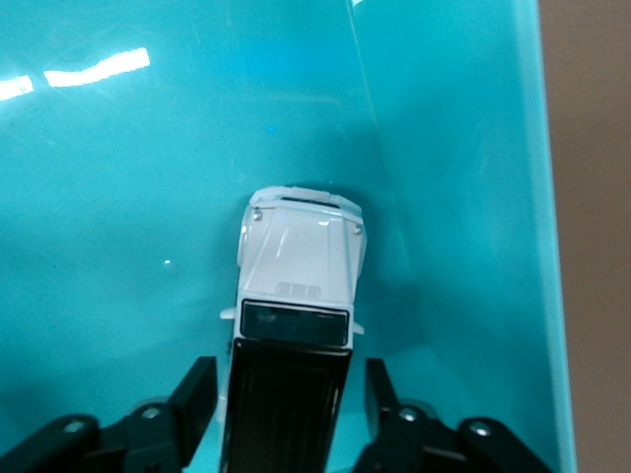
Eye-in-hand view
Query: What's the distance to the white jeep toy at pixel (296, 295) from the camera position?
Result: about 14.4 cm
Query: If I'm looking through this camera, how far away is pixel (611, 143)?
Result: about 18.3 cm
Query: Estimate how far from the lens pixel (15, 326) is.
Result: about 18.4 cm
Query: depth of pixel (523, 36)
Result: about 8.5 cm
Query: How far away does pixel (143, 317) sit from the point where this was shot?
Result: about 18.9 cm
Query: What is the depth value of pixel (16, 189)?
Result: about 16.6 cm
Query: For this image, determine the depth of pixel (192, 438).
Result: about 9.5 cm
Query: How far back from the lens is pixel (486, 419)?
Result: about 10.8 cm
